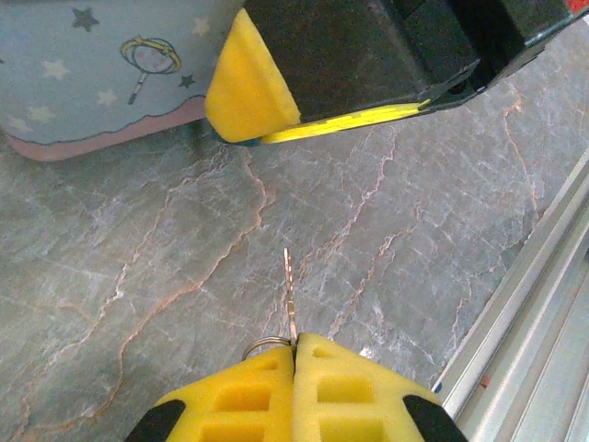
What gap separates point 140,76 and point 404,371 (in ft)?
0.560

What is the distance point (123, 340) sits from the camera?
133 mm

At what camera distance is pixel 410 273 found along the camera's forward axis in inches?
7.94

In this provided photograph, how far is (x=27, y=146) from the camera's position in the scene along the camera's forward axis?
11.8cm

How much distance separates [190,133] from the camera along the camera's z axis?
17.7 cm

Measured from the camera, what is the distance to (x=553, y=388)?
215 millimetres

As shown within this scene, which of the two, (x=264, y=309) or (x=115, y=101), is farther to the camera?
(x=264, y=309)

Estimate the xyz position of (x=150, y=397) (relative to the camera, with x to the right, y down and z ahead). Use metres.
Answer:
(-0.050, 0.063, 0.129)

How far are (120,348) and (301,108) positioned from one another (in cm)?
10.6

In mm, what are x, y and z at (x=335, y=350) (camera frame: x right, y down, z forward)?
(10, 28, 79)

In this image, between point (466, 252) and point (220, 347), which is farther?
point (466, 252)

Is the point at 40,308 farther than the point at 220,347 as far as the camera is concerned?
No

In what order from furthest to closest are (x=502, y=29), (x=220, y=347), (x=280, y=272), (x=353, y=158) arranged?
(x=353, y=158) > (x=280, y=272) > (x=220, y=347) > (x=502, y=29)

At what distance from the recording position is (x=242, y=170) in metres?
0.181

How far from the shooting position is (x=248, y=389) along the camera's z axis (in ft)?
0.229

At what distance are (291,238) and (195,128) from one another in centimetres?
7.2

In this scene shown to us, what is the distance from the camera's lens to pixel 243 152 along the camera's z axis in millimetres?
186

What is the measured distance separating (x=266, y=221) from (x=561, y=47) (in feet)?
1.573

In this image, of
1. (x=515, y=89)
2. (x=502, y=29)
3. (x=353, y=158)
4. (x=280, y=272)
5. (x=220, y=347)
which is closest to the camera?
(x=502, y=29)

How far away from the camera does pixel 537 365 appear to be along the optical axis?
0.217 m

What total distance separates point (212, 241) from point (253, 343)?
0.047 metres

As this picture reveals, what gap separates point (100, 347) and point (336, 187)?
5.35 inches

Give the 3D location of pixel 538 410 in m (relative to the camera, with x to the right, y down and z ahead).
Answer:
(0.141, 0.107, 0.204)
